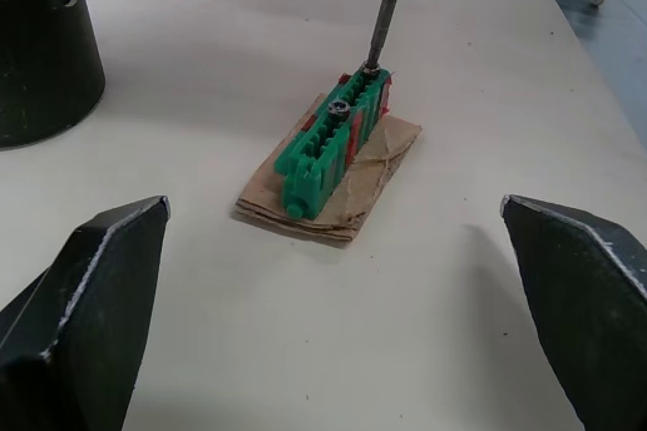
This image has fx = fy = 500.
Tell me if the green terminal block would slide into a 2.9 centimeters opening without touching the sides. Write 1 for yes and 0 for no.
1
